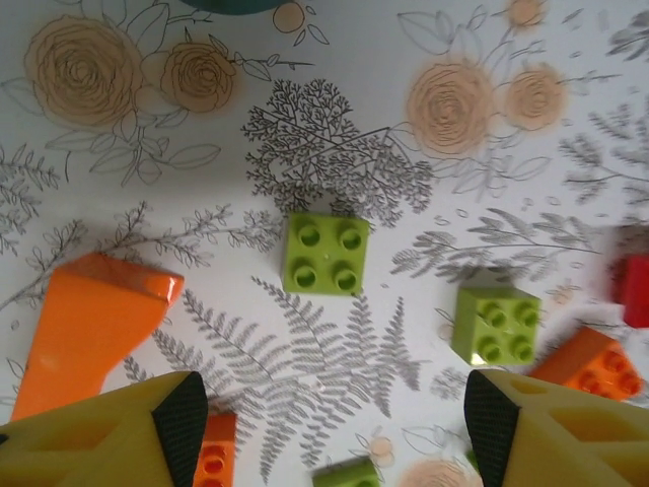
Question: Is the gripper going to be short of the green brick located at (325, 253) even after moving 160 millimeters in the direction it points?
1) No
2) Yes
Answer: 1)

